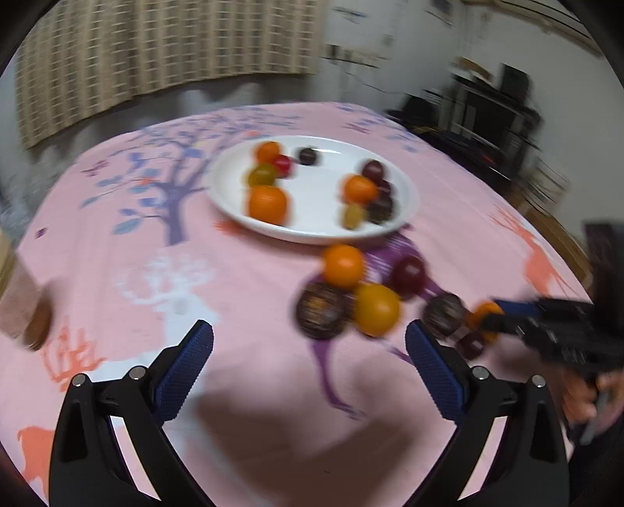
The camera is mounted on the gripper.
Query: Find the difference in distance from the camera, the spot at (226, 337) versus the spot at (270, 413). Report lengths in cm. Leave out the unit.
Result: 3.4
Query: Find the difference in distance from the camera, the spot at (143, 133) versus the spot at (193, 158). Report lengths in cm. Leave out the unit.
Result: 9.3
Query: Find the difference in distance from the camera, the spot at (195, 122) versus the spot at (143, 374). Report lengths in cm. Leave out the unit.
Result: 41.7
Query: Distance, the spot at (226, 337) to the spot at (270, 413)? Report lengths in cm. Leave out the unit.
Result: 6.4
Query: What's the distance to the spot at (182, 304) from the camera position? Report lengths in cm. Leave out the unit.
Result: 17.7
Query: How far does the spot at (143, 133) sit from the spot at (195, 122)? Report lengths in cm. Leave out the unit.
Result: 14.5
